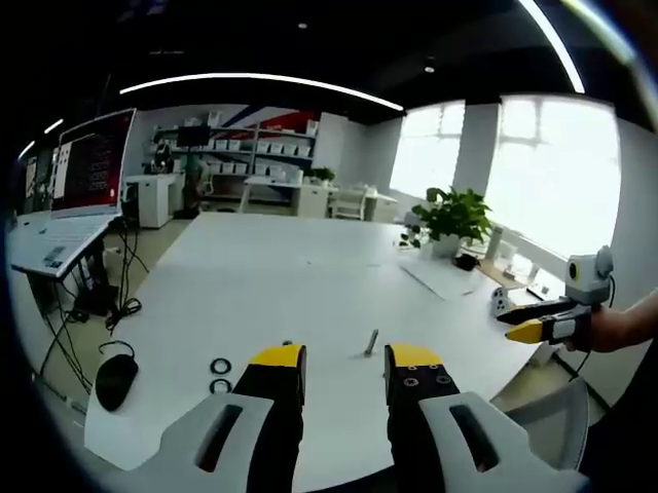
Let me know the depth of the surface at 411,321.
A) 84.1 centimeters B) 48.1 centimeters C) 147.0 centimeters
B)
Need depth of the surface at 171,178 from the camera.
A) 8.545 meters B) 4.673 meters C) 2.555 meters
C)
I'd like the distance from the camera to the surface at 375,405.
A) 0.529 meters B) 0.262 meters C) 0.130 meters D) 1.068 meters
B)
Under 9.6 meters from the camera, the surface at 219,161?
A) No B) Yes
B)
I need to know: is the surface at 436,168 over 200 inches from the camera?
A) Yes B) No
B)
